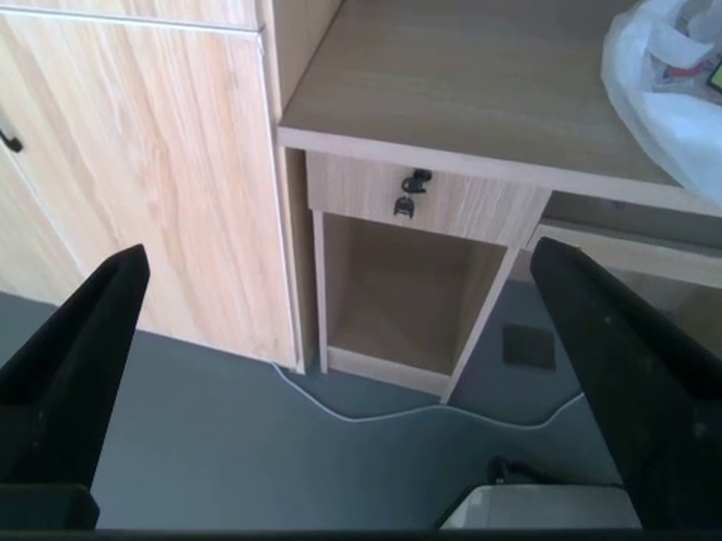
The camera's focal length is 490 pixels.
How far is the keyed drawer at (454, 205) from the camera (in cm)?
58.9
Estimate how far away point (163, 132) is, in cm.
61.1
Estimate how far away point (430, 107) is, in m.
0.573
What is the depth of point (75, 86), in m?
0.590
